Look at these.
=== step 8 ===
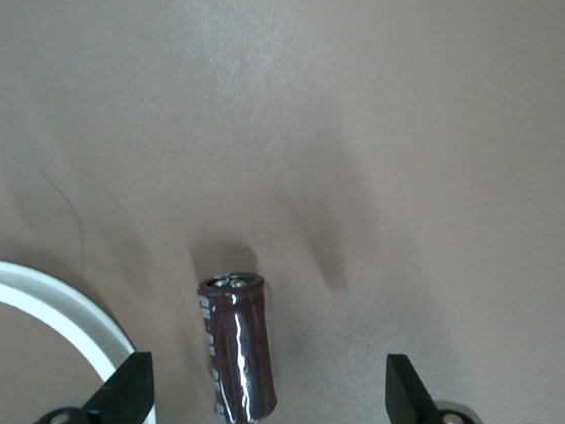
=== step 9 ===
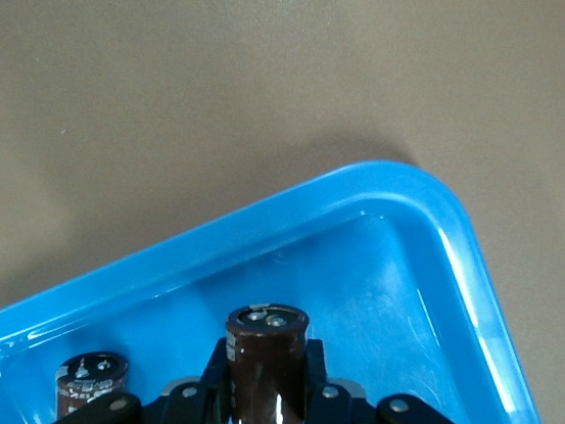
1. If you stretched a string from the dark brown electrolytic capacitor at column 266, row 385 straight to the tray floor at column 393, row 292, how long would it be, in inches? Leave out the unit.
3.0
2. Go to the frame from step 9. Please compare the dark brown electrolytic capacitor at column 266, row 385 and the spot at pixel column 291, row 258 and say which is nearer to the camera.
dark brown electrolytic capacitor at column 266, row 385
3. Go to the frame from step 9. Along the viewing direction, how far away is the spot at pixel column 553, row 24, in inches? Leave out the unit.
6.1
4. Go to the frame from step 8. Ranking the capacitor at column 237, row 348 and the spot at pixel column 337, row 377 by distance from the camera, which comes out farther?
spot at pixel column 337, row 377
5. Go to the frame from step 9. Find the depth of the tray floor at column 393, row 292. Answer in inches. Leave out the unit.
6.9
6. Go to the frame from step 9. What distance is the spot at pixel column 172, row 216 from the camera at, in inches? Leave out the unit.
7.3
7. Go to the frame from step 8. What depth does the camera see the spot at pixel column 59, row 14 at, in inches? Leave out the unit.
7.0
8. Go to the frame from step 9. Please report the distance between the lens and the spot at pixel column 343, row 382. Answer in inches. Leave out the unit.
5.2
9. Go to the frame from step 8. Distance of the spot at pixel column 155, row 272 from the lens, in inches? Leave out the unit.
7.5
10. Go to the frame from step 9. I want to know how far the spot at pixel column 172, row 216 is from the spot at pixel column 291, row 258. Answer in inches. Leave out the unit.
2.3
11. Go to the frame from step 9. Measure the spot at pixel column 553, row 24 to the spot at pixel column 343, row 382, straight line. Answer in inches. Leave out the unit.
6.3
